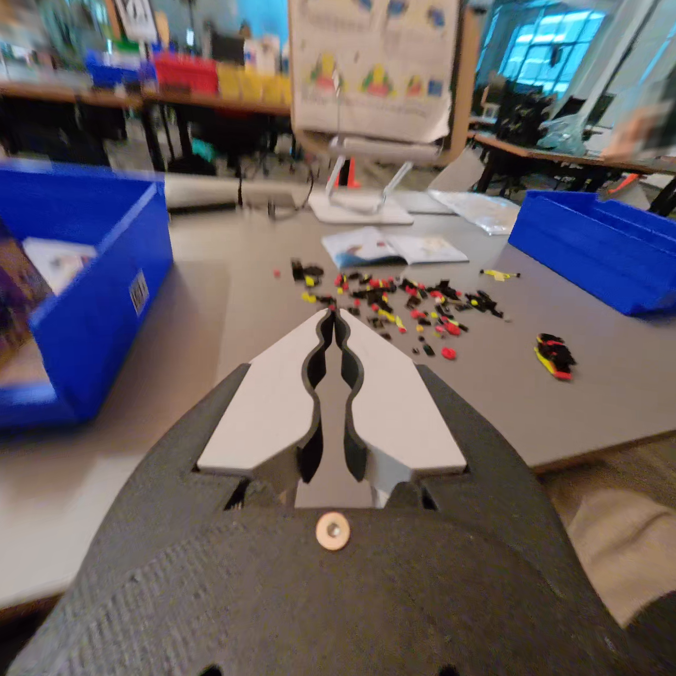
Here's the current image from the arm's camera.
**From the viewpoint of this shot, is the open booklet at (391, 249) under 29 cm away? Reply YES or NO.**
NO

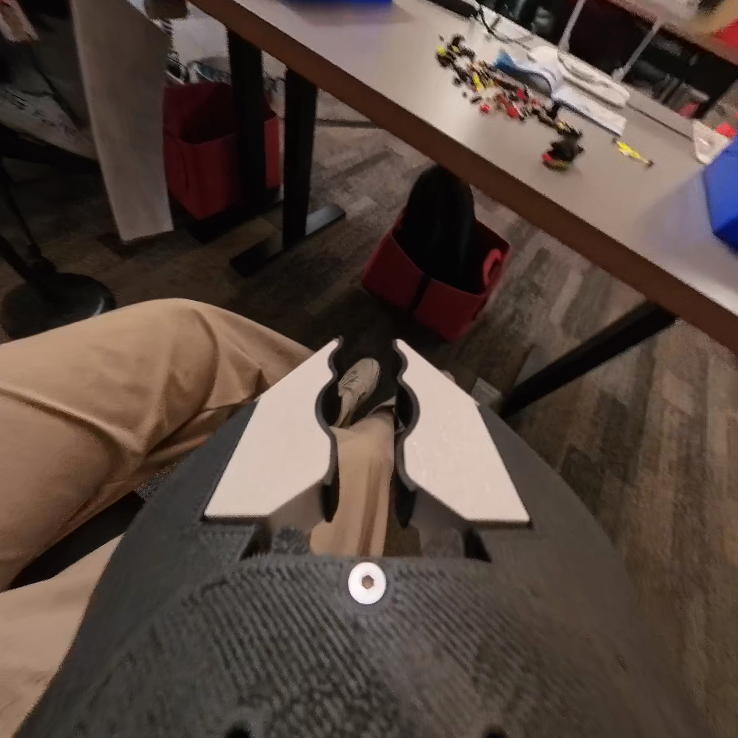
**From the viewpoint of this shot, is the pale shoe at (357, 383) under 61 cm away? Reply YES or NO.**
NO

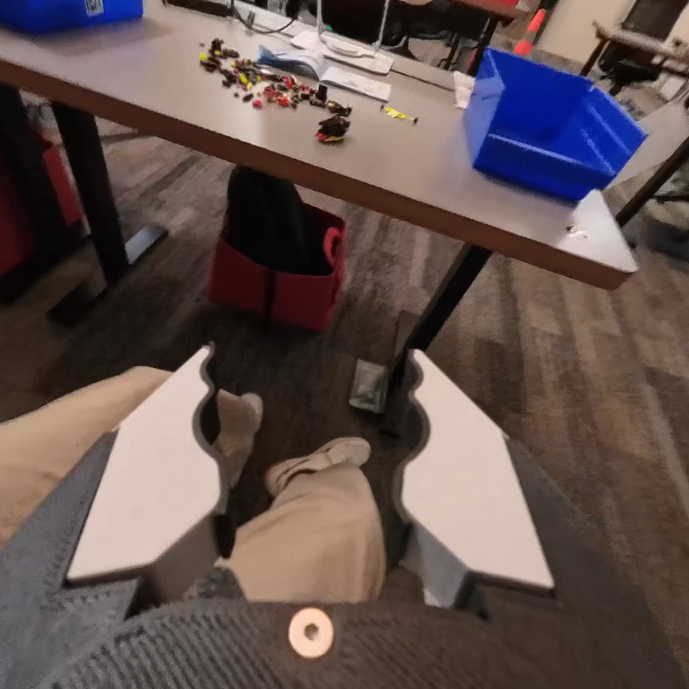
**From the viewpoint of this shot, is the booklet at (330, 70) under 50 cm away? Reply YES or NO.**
NO

